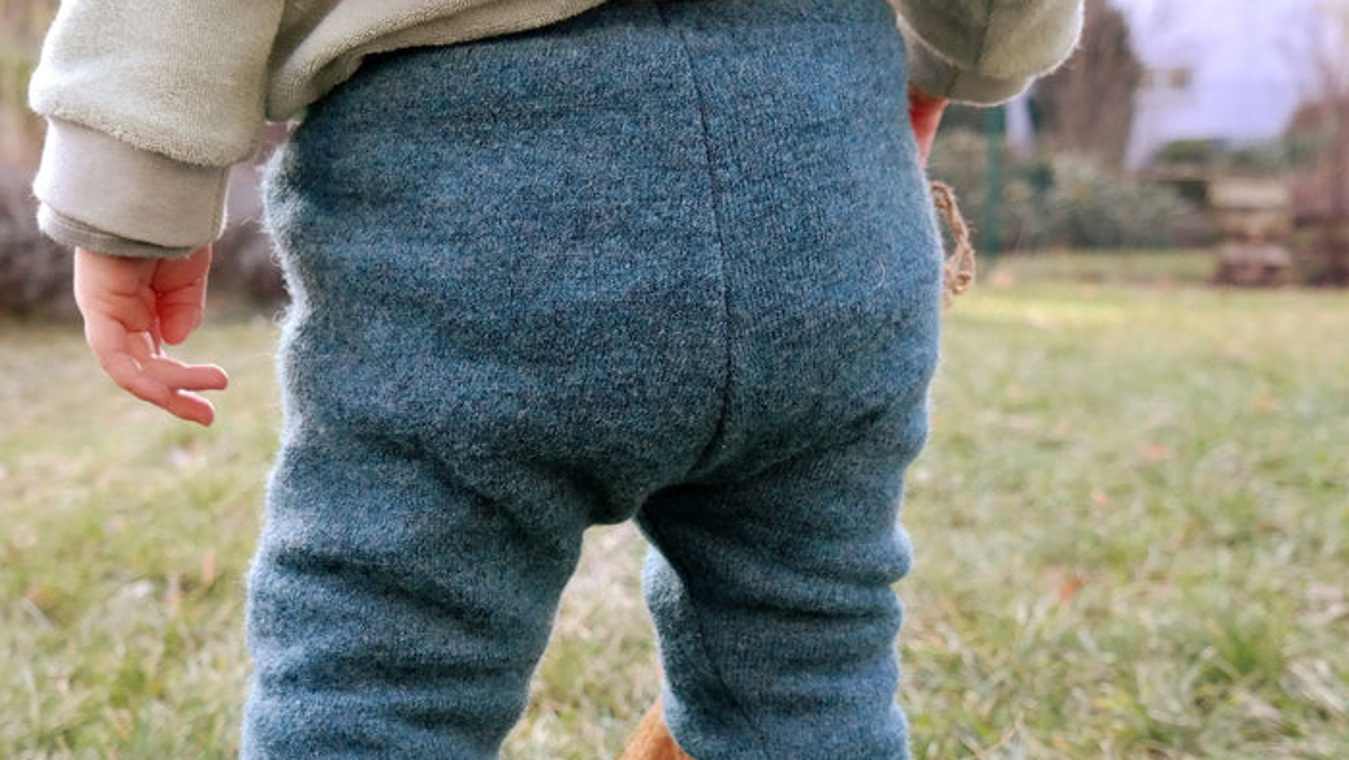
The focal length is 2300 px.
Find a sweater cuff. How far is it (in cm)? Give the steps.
Pixel: (124, 195)
Edge pixels: (37, 174), (224, 220)
Size in the image = √((224 − 37)² + (220 − 174)²) = 193 px
Actual size ≈ 6.0 cm
Depth = focal length × actual size / size in the image = 2300 × 6.0 / 193 = 71.5 cm
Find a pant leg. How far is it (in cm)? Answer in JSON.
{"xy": [446, 500], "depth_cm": 73.9}
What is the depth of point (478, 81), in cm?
70.5
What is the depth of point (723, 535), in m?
0.804
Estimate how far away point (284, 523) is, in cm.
75.9
